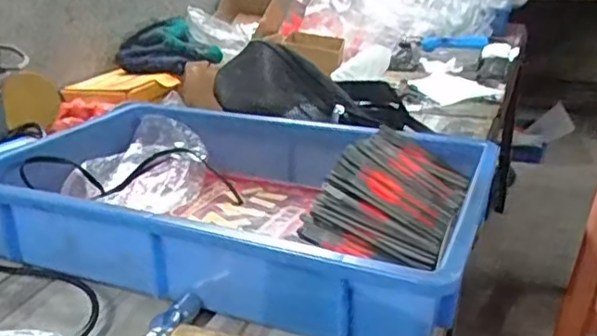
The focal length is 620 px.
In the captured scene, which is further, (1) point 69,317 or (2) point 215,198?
(2) point 215,198

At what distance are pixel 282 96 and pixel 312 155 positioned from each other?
6.86 inches

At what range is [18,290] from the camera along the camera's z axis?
19.58 inches

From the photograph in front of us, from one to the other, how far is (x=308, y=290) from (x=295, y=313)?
0.030 m

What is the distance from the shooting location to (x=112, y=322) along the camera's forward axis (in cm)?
46.4

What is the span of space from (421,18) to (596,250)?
0.674m

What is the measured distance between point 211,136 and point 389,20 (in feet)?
2.975

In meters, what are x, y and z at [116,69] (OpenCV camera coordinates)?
(-0.303, -0.164, 1.026)

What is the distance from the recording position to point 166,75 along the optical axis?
98.7 centimetres

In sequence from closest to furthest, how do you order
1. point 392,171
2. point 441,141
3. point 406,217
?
point 406,217 → point 392,171 → point 441,141

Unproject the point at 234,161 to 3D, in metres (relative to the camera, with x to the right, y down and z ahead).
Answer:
(-0.076, -0.008, 0.729)

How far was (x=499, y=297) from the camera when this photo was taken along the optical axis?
172.2 centimetres

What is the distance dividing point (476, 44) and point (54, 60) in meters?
1.093

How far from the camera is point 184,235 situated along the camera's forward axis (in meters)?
0.435

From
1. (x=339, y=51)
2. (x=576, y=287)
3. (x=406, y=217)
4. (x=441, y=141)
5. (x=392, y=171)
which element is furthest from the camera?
(x=576, y=287)

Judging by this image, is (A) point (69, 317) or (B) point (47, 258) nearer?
(A) point (69, 317)

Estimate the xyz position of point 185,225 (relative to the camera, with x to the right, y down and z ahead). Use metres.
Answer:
(-0.079, 0.040, 0.434)

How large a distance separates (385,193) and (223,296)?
15.2 cm

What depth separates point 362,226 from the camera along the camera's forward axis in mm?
485

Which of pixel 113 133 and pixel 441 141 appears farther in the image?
pixel 113 133

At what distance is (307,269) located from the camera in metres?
0.409

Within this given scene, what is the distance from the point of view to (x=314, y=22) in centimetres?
142.8

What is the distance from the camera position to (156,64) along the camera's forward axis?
996 mm
